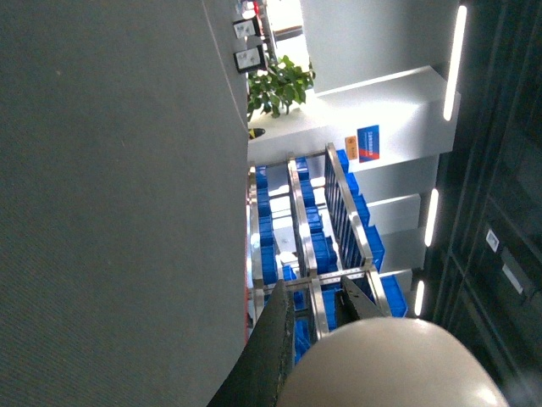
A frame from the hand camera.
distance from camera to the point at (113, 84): 41 centimetres
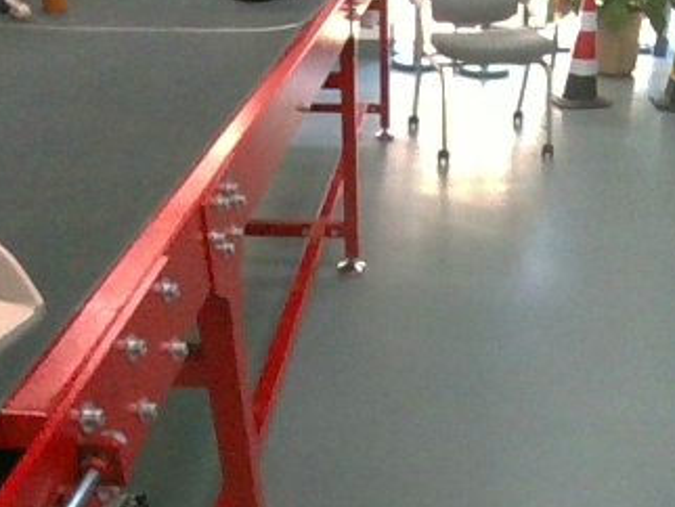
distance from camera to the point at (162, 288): 67 centimetres
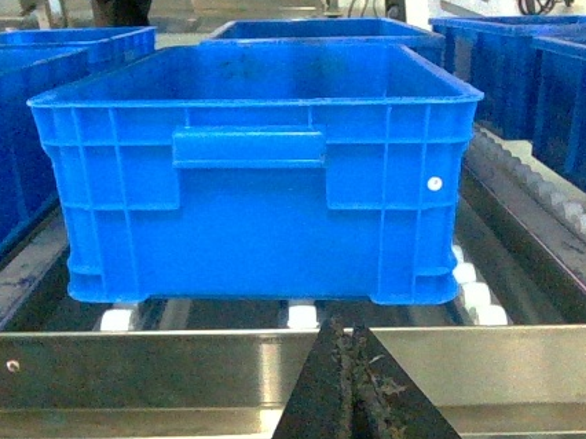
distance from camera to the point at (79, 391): 41 centimetres
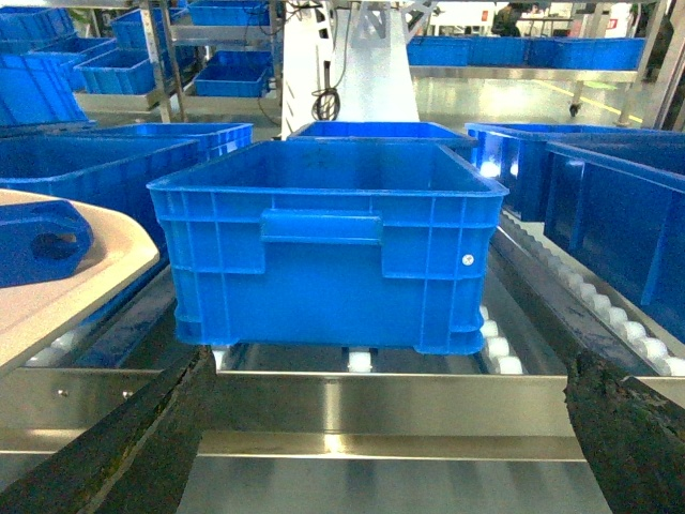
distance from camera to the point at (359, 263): 39 centimetres
